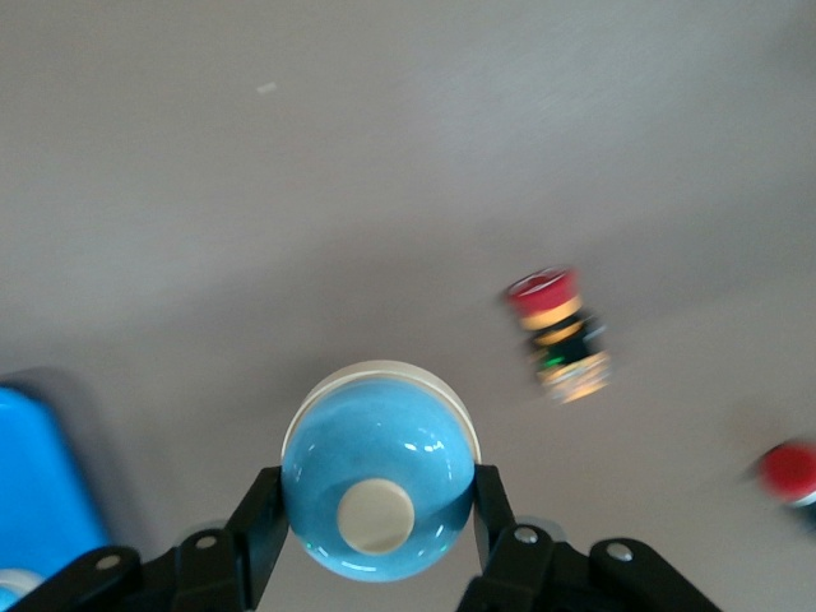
- Would the blue bell make it through a 2 cm-wide passage?
= No
